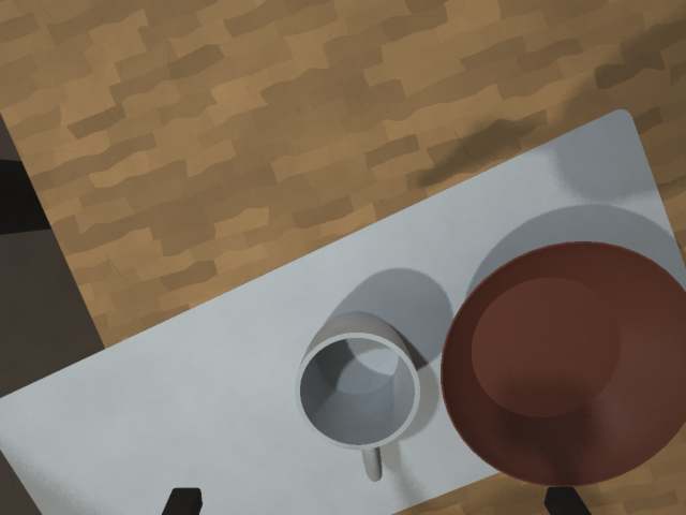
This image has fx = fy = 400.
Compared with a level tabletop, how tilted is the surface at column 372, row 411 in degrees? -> 85
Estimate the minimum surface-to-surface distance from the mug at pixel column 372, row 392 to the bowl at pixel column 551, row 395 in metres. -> 0.016
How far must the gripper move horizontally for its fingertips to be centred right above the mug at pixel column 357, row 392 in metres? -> 0.032
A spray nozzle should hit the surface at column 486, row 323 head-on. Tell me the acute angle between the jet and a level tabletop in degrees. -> 89
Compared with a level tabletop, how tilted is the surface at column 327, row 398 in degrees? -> 84
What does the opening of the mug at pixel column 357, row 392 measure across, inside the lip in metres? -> 0.068
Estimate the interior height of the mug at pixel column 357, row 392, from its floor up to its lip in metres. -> 0.054
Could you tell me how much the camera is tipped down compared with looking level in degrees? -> 81
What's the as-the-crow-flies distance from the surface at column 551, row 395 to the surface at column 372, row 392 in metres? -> 0.129
